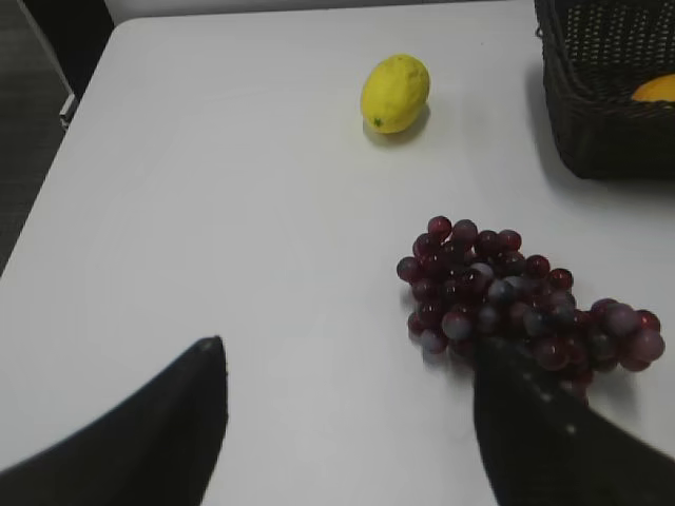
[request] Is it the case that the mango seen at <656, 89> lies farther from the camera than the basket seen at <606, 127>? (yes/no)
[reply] Yes
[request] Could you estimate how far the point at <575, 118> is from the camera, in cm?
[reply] Around 39.2 centimeters
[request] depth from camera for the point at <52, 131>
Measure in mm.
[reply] Around 1559 millimeters
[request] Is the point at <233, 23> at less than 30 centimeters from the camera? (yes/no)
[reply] No
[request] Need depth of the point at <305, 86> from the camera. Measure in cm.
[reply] Around 57.4 centimeters
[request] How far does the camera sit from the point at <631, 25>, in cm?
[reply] Around 49.7 centimeters
